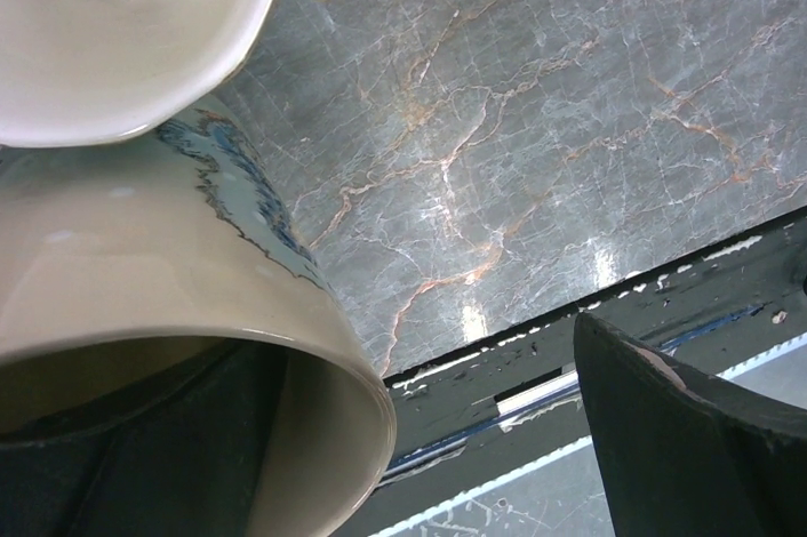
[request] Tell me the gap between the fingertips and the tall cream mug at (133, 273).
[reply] 86 millimetres
